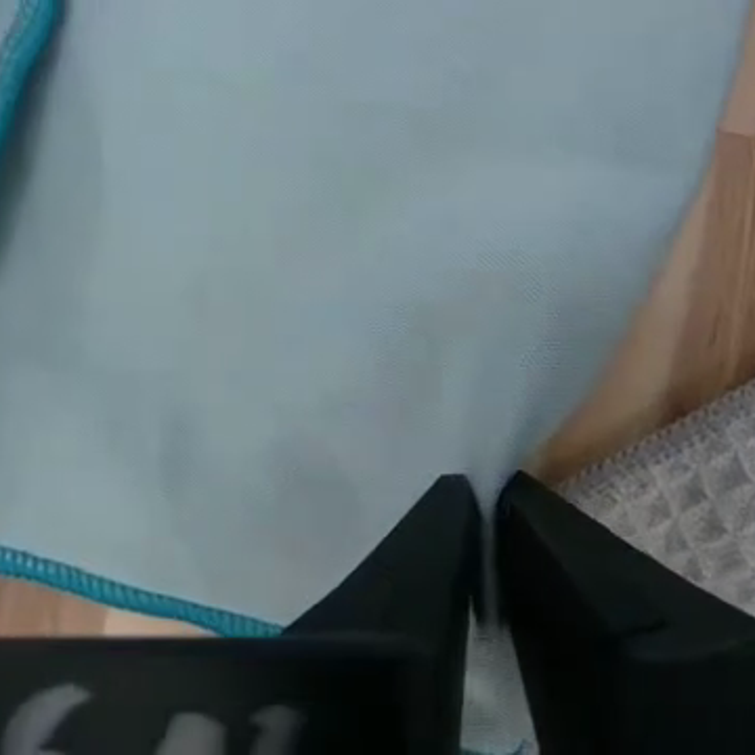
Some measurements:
Tell me whether the cloth near (263,307) is above or below the gripper axis in the wrist view, and how far. Reply in plain English. The tool-frame vertical offset from the gripper line to the cloth near (263,307) comes out to 25 millimeters up.
In this wrist-cam shot, is the cloth near (263,307) on the left or the right side of the fingers? Reply in plain English. Aligning the TCP with the cloth near (263,307) requires a shift to the left.
How much farther forward along the approach axis is the cloth near (263,307) than the fingertips? Reply in plain English. The along-axis distance from the fingertips to the cloth near (263,307) works out to 31 millimeters.
